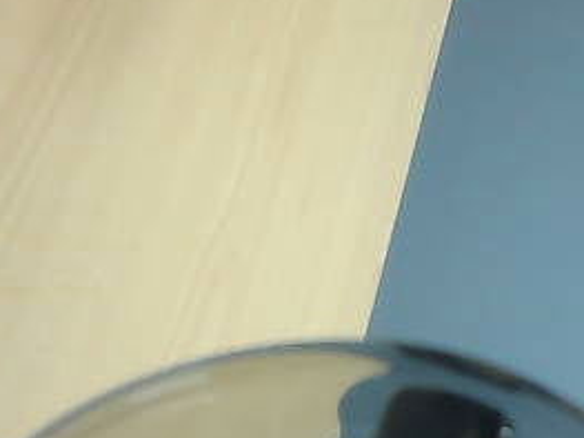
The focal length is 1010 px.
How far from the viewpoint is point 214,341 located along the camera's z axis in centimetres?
53.8

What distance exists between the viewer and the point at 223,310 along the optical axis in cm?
54.4

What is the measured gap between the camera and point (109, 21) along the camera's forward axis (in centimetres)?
44.6

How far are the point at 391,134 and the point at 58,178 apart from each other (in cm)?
33.5

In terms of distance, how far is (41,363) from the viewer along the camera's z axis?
42.7cm

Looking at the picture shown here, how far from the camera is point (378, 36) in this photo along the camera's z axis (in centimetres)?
68.2

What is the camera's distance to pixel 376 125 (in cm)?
69.2

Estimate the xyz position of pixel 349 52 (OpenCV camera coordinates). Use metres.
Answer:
(0.037, -0.105, 0.647)

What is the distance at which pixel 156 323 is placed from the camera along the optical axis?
493mm

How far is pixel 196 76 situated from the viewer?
1.649 ft

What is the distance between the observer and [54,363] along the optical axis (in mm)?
435

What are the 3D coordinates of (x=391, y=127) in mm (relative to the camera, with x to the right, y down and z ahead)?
(70, -65, 715)

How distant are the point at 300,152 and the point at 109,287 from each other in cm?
17.9

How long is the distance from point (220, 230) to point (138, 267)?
0.225ft

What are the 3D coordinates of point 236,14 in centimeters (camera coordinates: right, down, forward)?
(-2.7, -10.3, 52.9)
